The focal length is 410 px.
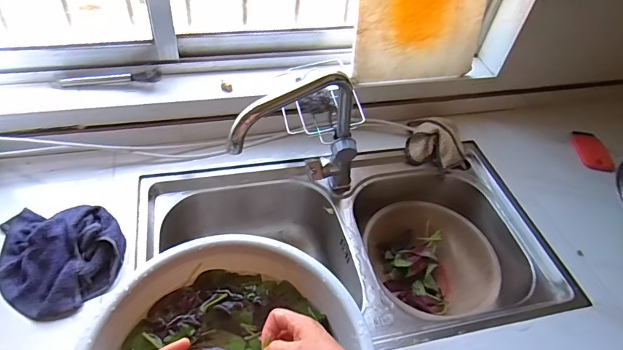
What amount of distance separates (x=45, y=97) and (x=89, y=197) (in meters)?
0.21

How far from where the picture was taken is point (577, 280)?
742mm

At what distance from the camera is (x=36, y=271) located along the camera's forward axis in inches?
23.97

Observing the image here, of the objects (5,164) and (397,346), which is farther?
(5,164)

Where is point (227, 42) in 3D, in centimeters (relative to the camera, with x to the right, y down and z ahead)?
(-18.0, -28.3, 85.2)

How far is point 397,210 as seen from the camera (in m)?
0.90

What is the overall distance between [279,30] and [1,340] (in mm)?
711

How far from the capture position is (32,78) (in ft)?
2.42

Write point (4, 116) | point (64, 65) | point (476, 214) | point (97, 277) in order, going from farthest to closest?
point (476, 214), point (64, 65), point (4, 116), point (97, 277)

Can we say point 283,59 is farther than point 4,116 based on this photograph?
Yes

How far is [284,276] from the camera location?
581mm

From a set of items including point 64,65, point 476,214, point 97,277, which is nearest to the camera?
point 97,277

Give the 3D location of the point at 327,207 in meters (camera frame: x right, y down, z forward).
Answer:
(0.029, 0.061, 0.823)

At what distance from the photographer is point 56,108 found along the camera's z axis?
739mm

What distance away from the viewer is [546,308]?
0.72 meters

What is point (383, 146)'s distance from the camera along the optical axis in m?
0.91

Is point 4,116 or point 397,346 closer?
point 397,346

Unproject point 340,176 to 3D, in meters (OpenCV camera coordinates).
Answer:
(0.056, 0.001, 0.817)

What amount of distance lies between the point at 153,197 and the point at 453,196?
0.61 m

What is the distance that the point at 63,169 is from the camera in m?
0.75

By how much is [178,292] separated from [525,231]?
2.065 ft

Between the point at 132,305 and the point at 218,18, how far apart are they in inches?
22.29

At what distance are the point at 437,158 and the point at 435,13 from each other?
0.30 m
